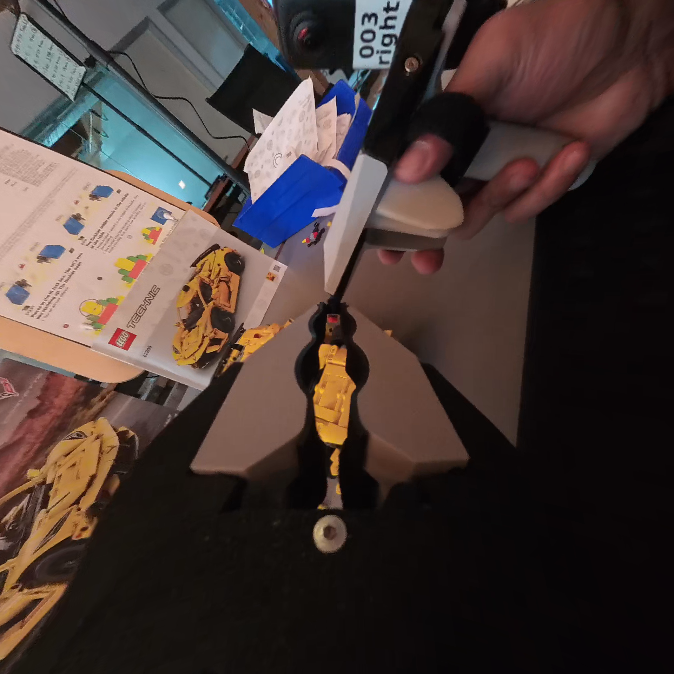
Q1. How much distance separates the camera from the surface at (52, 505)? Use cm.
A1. 37.4 centimetres

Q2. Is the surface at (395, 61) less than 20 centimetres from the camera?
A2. yes

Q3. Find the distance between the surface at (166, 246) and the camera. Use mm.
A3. 457 millimetres

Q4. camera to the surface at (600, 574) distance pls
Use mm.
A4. 96 millimetres

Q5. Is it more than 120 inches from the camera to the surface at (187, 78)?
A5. yes

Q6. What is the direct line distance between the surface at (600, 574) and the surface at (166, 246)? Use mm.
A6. 561 millimetres

